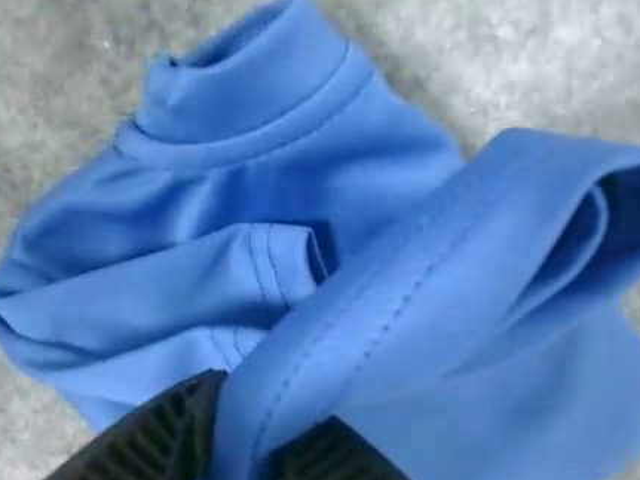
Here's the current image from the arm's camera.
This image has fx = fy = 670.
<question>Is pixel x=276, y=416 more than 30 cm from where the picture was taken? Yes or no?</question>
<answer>no</answer>
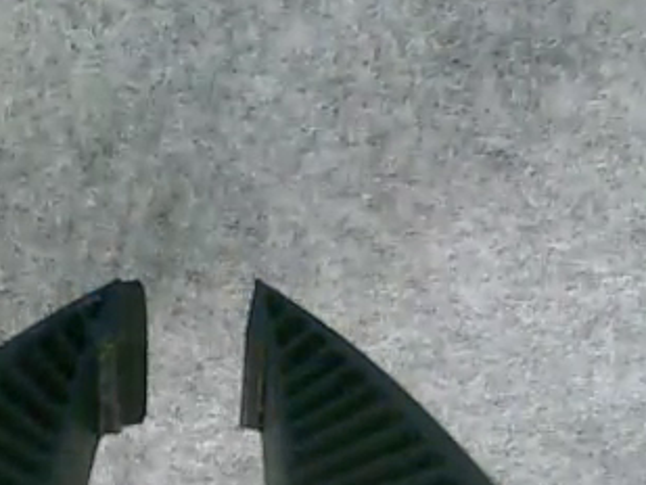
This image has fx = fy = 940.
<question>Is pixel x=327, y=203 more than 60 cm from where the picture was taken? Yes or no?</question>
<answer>no</answer>
